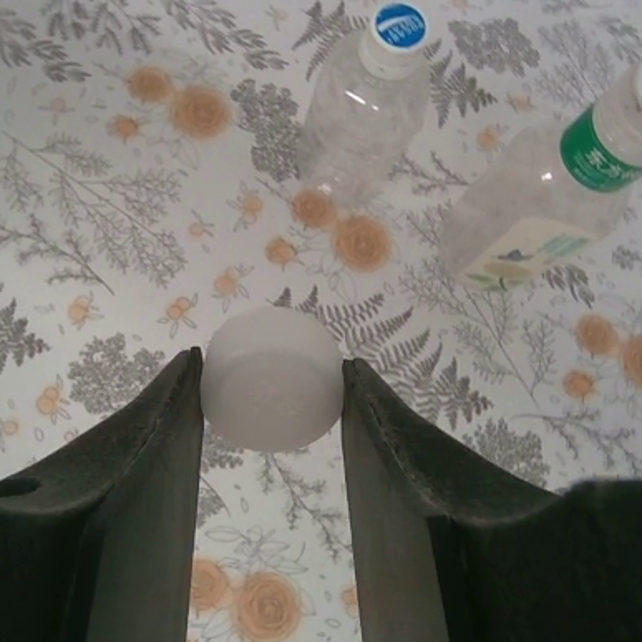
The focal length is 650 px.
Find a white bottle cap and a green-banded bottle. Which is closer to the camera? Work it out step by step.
White bottle cap: pixel (274, 375), depth ~ 14.0 cm
Green-banded bottle: pixel (544, 189), depth ~ 32.3 cm
Depths: 14.0 < 32.3
Answer: white bottle cap
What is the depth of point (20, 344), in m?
0.41
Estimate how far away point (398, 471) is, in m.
0.08
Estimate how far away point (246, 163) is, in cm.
45.6
